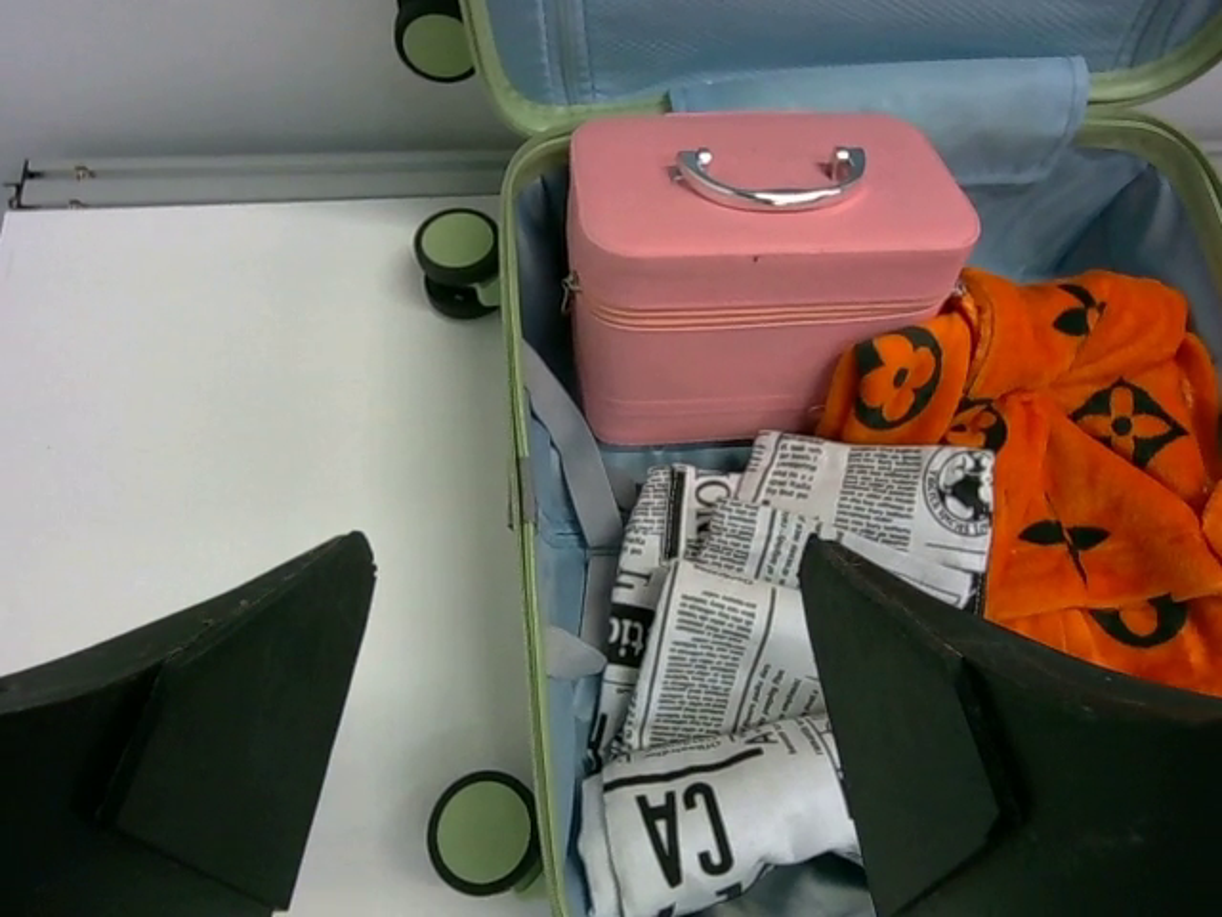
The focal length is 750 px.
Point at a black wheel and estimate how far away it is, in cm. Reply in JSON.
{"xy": [482, 839], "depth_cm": 35.6}
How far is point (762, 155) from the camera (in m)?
0.376
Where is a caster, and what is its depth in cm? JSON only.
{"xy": [455, 239], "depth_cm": 46.9}
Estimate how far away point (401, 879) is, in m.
0.386
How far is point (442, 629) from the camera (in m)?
0.431
